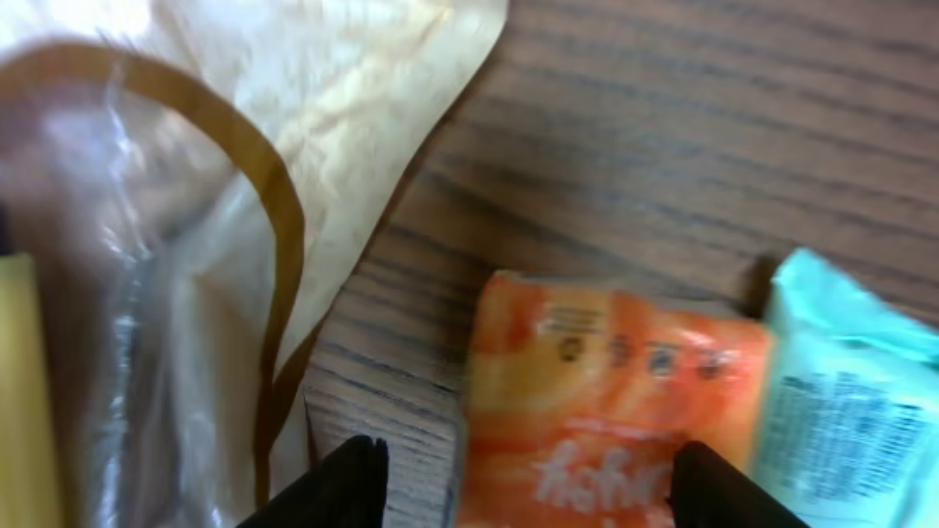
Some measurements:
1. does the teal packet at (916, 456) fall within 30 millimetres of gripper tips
No
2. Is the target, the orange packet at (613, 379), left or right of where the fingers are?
In the photo, the orange packet at (613, 379) is found to the right of the gripper.
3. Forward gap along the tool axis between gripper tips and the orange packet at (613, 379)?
The approach depth from the fingertips to the orange packet at (613, 379) is about 6 millimetres.
